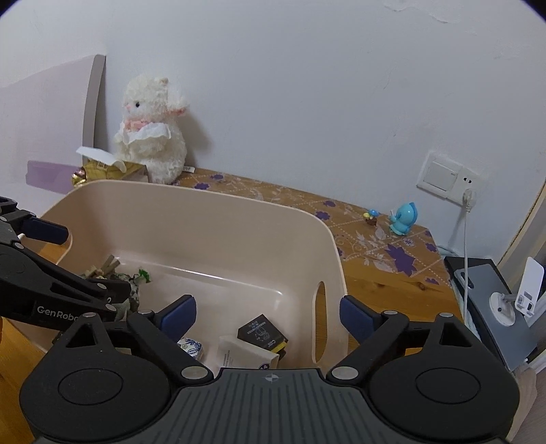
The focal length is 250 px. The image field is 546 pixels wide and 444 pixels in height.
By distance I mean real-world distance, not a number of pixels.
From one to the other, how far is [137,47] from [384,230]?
26.37 inches

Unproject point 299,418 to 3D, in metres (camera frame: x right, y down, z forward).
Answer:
(0.006, 0.037, 0.043)

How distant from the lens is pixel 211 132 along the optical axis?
49.8 cm

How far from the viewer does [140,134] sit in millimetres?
384

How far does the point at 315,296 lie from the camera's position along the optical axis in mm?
236

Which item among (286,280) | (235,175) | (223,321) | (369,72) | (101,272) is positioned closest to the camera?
(101,272)

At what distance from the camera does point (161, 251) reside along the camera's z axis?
0.300 metres

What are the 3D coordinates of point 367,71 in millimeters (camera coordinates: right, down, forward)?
(175, -305, 365)

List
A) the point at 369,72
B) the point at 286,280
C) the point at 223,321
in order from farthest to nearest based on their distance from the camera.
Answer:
the point at 369,72 > the point at 286,280 > the point at 223,321

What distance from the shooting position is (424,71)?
332 millimetres

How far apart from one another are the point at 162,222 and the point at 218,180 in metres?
0.262

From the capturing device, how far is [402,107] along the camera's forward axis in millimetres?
390

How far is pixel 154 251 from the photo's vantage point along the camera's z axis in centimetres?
30.1

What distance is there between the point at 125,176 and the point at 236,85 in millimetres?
270

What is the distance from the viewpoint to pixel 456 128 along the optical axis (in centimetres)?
37.7

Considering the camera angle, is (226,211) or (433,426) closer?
(433,426)

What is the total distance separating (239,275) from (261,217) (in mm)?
85

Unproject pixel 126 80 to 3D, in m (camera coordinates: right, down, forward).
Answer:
(-0.338, -0.373, 0.440)

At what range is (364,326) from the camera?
0.344 feet

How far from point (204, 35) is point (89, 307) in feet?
1.672

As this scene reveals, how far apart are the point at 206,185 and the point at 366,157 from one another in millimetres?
326

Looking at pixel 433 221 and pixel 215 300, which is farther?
pixel 433 221

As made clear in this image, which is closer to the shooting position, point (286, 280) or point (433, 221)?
point (286, 280)
